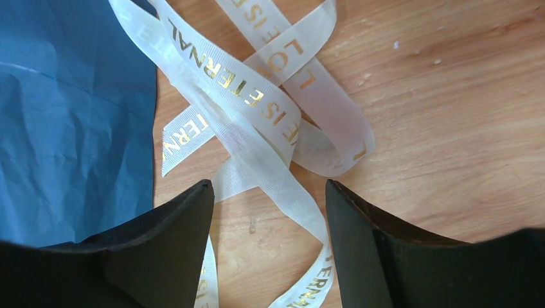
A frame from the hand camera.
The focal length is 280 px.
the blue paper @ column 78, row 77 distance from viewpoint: 15.6 centimeters
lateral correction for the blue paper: left
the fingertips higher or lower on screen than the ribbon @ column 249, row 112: lower
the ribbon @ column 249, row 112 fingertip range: 4.1 centimeters
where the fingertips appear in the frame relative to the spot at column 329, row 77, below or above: below
